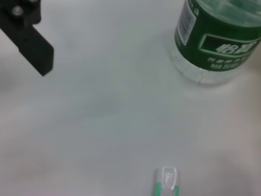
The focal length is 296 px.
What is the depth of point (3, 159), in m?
0.209
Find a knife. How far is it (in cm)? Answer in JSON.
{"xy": [167, 182], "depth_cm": 19.6}
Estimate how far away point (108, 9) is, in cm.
27.5
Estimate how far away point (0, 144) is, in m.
0.214
